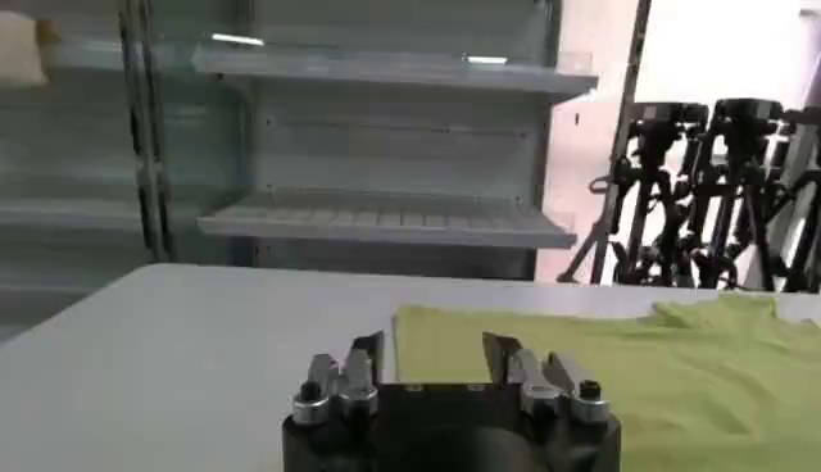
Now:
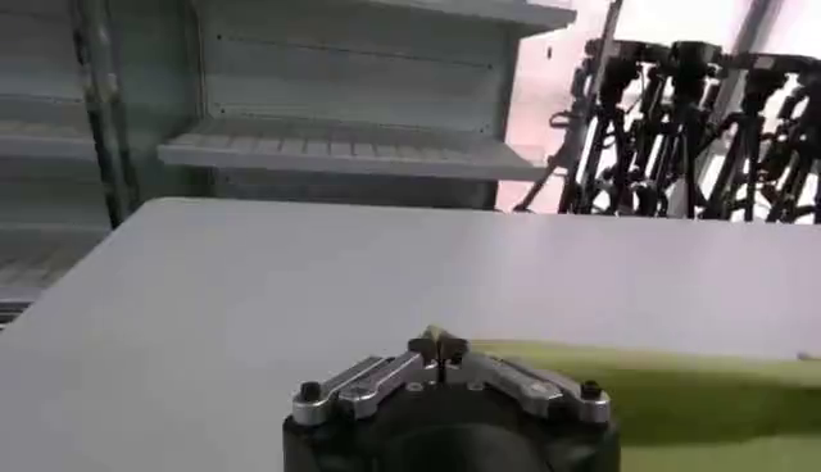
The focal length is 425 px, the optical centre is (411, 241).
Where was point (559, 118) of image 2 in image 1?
[599, 184]
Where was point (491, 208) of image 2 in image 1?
[531, 278]
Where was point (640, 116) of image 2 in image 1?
[684, 178]
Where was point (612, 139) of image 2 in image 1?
[656, 203]
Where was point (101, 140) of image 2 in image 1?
[147, 213]
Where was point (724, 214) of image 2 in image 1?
[810, 286]
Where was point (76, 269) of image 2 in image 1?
[37, 326]
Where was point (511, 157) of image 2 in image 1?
[547, 224]
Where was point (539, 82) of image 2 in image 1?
[575, 149]
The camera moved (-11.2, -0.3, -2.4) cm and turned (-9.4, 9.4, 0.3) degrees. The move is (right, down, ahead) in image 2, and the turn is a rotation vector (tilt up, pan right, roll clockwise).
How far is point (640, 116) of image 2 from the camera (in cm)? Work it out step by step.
In image 1: (684, 178)
Lens distortion: small
With the camera's turn undone = (684, 178) rotated by (9.4, -9.4, -0.3) degrees = (601, 112)
Disparity in x = 601 − 640 = -39 px
Pixels from centre = 601 − 411 = 190 px
Depth = (focal length × move right − pixels from centre × move ahead) / disparity = (425 × (-11.2) − 190 × (-2.4)) / (-39) = (-4760 − (-456)) / (-39) = -4304 / (-39) = 110.4 cm
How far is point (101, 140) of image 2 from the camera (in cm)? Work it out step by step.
In image 1: (147, 213)
Lens distortion: small
With the camera's turn undone = (147, 213) rotated by (9.4, -9.4, -0.3) degrees = (29, 135)
Disparity in x = 29 − 101 = -72 px
Pixels from centre = 29 − 411 = -382 px
Depth = (focal length × move right − pixels from centre × move ahead) / disparity = (425 × (-11.2) − (-382) × (-2.4)) / (-72) = (-4760 − 916.8) / (-72) = -5676.8 / (-72) = 78.8 cm
